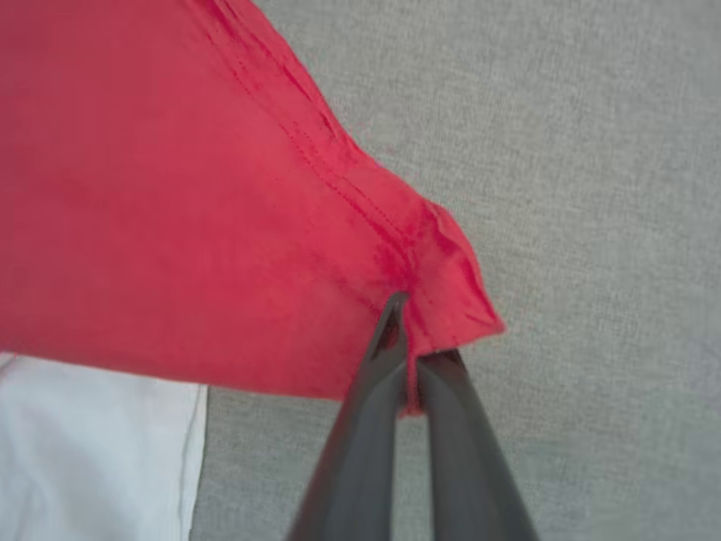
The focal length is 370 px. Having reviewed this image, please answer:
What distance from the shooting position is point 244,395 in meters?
0.152

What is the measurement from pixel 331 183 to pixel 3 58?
139 millimetres

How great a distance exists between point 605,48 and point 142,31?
189mm

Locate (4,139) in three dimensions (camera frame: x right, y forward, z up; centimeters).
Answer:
(-14.0, 15.1, 5.1)

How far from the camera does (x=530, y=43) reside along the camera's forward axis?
14.5 centimetres

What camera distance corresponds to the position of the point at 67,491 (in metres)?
0.148

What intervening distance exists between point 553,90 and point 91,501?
0.247 m

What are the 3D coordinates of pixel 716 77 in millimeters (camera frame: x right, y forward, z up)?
(160, 144, 88)

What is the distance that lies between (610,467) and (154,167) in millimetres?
222

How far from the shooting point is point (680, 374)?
0.143 metres

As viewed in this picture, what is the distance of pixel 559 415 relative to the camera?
0.476ft

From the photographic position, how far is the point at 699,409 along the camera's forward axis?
0.468 feet

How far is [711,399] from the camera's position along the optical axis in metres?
0.142

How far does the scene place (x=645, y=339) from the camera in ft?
0.471
